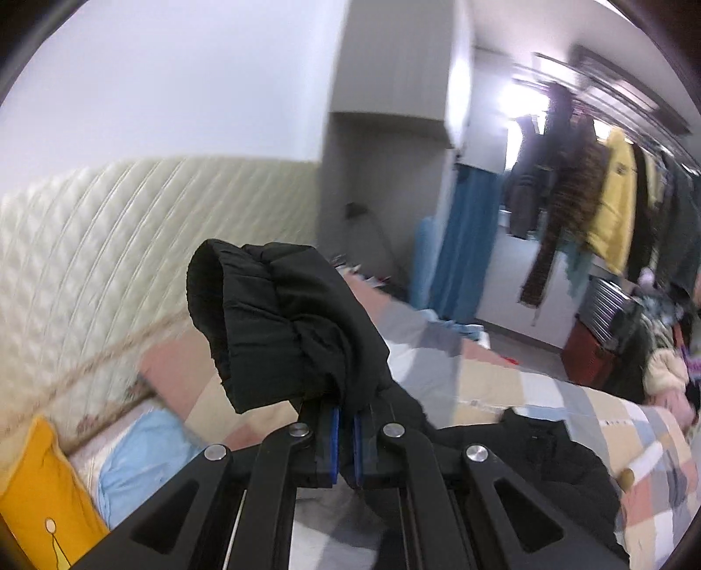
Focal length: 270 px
<question>Need depth of the spot at pixel <142, 355> from the camera.</question>
<answer>~0.46 m.</answer>
<question>nearer the camera? the spot at pixel <441, 241> or the spot at pixel <385, 213></question>
<answer>The spot at pixel <385, 213>.</answer>
<question>I need to know which of the spot at pixel <136, 209> and the spot at pixel <524, 329> is farther from the camera.</question>
<answer>The spot at pixel <524, 329>.</answer>
<question>How far into the scene is the spot at pixel <446, 186>, counting from the camera?</question>
<answer>~1.22 m.</answer>
<question>Let me check the distance from the spot at pixel <524, 329> to the spot at pixel <441, 241>.</question>
<answer>~1.12 m.</answer>
<question>distance camera the spot at pixel <301, 429></question>
<answer>~0.08 m.</answer>
